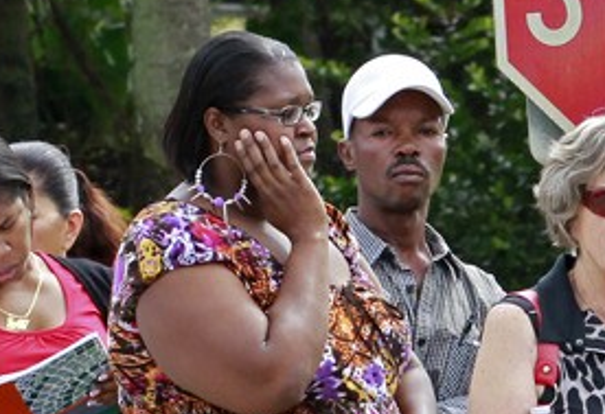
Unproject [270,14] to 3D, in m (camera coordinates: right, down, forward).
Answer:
(-0.24, -1.45, 37.65)

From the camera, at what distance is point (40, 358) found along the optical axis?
1061cm

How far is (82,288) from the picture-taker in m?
11.1

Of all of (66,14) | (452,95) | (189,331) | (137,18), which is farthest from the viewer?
(66,14)

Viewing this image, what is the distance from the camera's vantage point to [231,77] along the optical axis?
30.0ft

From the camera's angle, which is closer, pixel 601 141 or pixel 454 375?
pixel 601 141

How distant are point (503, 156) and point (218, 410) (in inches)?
876

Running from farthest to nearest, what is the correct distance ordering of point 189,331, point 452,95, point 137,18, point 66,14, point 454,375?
1. point 66,14
2. point 452,95
3. point 137,18
4. point 454,375
5. point 189,331

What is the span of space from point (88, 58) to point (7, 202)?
26.8 m

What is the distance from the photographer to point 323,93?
3328 centimetres

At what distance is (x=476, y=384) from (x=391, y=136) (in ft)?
9.83

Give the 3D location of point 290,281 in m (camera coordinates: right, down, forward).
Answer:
(-0.02, 0.13, 8.72)

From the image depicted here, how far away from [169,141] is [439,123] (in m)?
2.60

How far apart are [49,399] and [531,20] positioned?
6.56 ft

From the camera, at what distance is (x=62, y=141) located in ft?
125

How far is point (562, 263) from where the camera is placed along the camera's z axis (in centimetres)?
910

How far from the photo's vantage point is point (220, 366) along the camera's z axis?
853cm

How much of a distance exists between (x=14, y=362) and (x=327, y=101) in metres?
25.1

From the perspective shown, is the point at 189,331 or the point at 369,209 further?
the point at 369,209

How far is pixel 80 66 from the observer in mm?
36862

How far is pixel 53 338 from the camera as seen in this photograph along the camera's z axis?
10722mm

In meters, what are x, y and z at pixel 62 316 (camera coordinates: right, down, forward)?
(-0.52, 0.24, 10.90)

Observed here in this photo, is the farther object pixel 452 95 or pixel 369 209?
pixel 452 95
